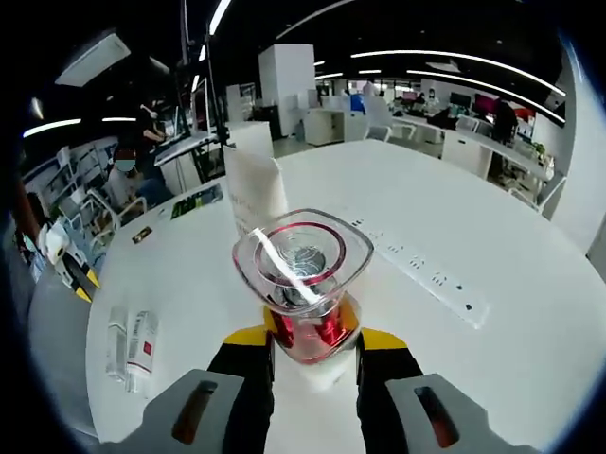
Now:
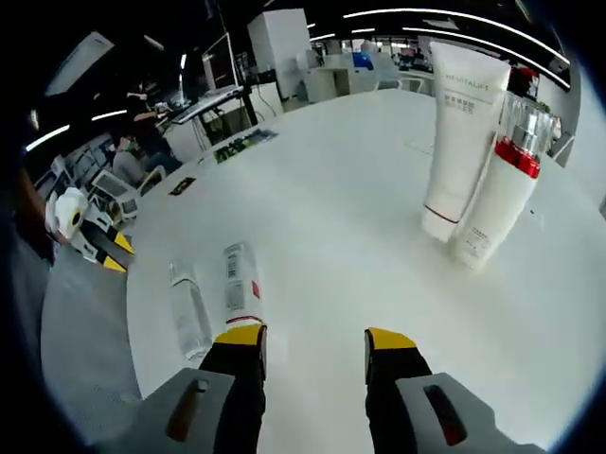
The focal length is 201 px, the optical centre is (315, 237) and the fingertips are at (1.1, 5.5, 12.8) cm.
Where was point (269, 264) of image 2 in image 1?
[171, 329]
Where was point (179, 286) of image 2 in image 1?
[111, 328]
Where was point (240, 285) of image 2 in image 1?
[137, 342]
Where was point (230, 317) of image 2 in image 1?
[128, 360]
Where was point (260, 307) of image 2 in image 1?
[150, 361]
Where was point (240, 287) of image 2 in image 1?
[137, 343]
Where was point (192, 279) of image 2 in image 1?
[122, 326]
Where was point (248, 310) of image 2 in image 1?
[137, 360]
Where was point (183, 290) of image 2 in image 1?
[113, 332]
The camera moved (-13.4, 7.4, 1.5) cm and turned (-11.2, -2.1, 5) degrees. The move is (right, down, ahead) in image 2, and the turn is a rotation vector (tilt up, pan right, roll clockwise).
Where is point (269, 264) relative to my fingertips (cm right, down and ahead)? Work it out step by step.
Match in image 1: (171, 329)
Lens distortion: too large to triangulate
Estimated depth ≈ 20.4 cm
Right of the camera = (x − centre x) × depth / focal length = (269 − 315) × 20.4 / 201 = -4.7 cm
Down from the camera = (y − centre y) × depth / focal length = (264 − 237) × 20.4 / 201 = 2.7 cm
Offset = (right, down, depth) − fingertips = (-4.7, 2.7, 20.4) − (1.1, 5.5, 12.8) = (-5.8, -2.8, 7.6) cm
Between the fingers? no
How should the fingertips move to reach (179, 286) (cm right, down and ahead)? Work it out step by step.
Match in image 1: (111, 328)
Lens distortion: too large to triangulate
Estimated depth ≈ 16.8 cm
Right of the camera ≈ -14.1 cm
Down from the camera ≈ 5.1 cm
Offset = (right, down, depth) − fingertips = (-14.1, 5.1, 16.8) − (1.1, 5.5, 12.8) = (-15.2, -0.4, 4.0) cm
Between the fingers? no
